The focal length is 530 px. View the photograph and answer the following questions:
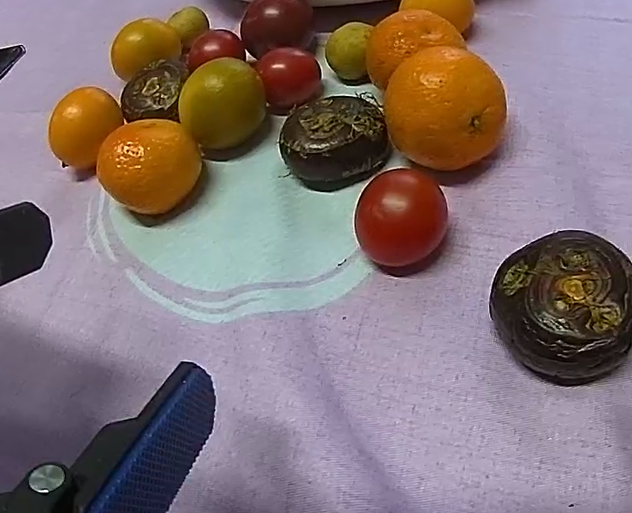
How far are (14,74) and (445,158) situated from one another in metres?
0.34

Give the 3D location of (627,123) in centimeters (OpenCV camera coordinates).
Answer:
(12.8, -5.5, 19.0)

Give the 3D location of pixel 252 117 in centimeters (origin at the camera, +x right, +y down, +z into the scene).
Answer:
(-2.8, -5.7, 21.6)

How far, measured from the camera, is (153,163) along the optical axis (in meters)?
0.20

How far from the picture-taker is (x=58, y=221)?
22.9 cm

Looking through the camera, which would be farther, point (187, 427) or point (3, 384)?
point (3, 384)

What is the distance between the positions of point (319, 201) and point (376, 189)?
3.9 cm

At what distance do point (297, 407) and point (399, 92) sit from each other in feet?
0.36

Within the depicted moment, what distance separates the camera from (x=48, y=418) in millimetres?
167

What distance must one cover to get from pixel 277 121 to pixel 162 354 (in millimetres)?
116

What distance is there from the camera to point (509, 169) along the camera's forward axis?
18.8 cm

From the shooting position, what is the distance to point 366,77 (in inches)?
9.63

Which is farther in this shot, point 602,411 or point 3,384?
point 3,384

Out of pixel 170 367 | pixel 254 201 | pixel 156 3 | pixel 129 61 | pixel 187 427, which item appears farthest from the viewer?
pixel 156 3

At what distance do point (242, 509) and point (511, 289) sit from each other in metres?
0.10

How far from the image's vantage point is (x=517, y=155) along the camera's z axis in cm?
19.2

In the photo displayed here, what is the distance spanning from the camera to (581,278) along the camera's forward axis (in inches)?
5.10

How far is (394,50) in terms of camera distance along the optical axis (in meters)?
0.20

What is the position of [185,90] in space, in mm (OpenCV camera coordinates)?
(-58, -68, 215)

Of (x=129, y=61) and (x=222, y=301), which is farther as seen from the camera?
(x=129, y=61)

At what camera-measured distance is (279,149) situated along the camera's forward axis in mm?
223

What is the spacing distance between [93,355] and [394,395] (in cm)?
10.7

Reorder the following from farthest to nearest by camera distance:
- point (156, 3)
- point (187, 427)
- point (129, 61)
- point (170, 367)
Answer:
point (156, 3) > point (129, 61) > point (170, 367) > point (187, 427)
